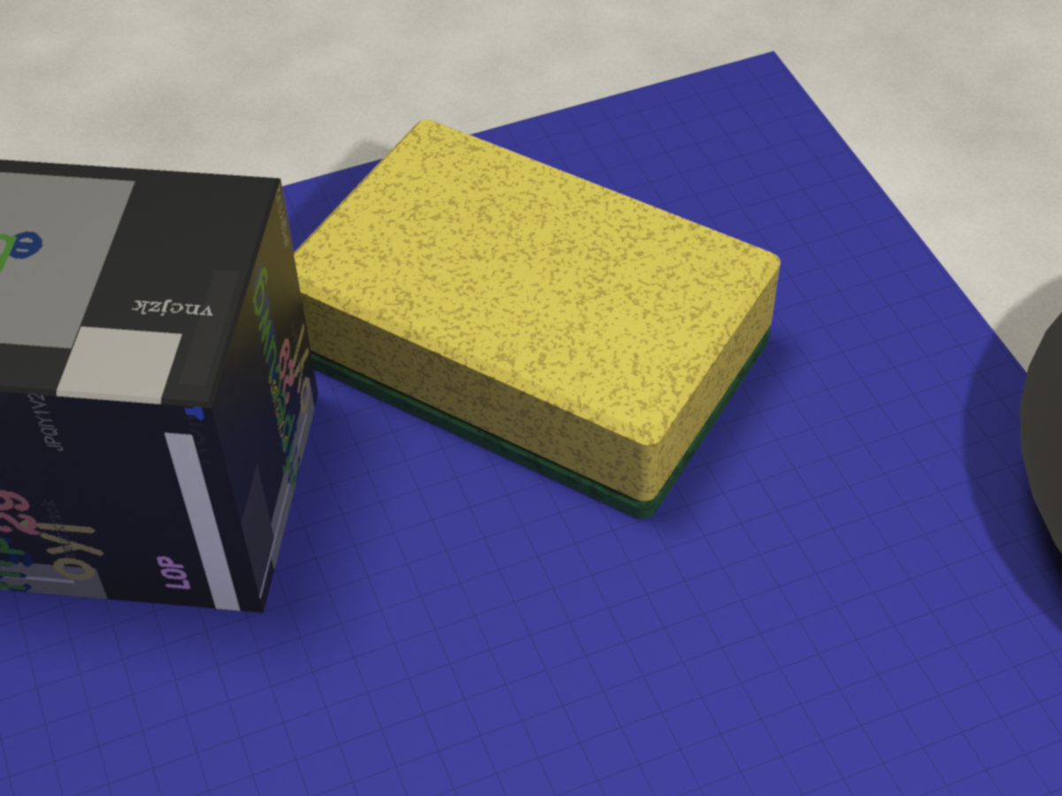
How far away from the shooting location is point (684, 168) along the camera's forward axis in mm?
459

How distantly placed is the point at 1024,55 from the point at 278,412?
26.1 cm

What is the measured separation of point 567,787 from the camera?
34.0cm

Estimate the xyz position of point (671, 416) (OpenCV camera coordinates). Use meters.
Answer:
(0.031, 0.004, 0.365)

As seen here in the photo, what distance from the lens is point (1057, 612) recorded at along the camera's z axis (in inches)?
14.40

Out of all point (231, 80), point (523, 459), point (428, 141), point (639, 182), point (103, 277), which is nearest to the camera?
point (103, 277)

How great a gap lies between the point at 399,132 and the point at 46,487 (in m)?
0.176

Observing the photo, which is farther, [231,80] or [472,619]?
[231,80]

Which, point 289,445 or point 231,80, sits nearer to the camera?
point 289,445

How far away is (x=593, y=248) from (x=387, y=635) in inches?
4.11

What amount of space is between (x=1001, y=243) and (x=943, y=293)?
0.092 feet

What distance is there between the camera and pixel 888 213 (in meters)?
0.447

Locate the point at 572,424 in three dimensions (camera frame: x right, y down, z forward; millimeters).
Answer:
(9, 6, 370)

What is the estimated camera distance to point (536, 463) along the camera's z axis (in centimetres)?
38.9

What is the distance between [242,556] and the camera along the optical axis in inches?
13.81

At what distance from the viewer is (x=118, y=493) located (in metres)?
0.337

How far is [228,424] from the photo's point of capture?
325 millimetres
